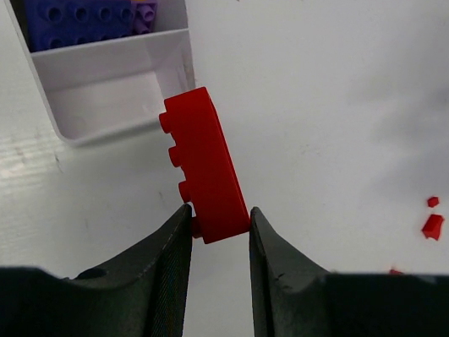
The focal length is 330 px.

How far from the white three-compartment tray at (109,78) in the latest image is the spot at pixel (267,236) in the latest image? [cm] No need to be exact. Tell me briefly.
Approximately 22 cm.
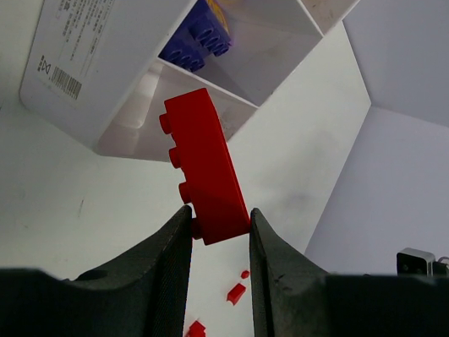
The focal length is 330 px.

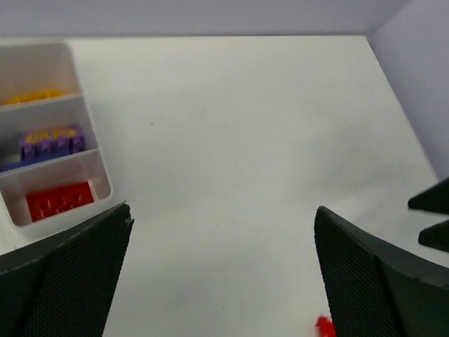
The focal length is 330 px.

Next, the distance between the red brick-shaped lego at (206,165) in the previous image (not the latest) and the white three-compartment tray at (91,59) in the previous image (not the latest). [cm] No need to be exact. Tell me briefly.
The distance is about 7 cm.
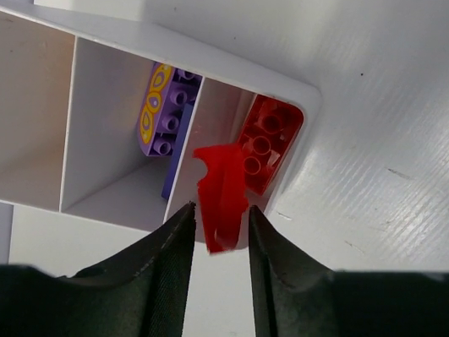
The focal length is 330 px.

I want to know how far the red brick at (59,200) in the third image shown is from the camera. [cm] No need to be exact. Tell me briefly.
37 cm or so.
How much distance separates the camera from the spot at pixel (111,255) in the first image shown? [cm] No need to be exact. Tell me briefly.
Maybe 28 cm.
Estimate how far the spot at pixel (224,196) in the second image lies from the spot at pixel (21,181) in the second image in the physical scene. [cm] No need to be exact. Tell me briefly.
The distance is about 14 cm.
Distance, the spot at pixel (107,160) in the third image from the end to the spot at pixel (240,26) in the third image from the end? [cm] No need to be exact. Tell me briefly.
Estimated: 13 cm.
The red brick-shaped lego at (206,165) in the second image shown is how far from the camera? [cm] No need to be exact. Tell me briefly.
It's about 14 cm away.
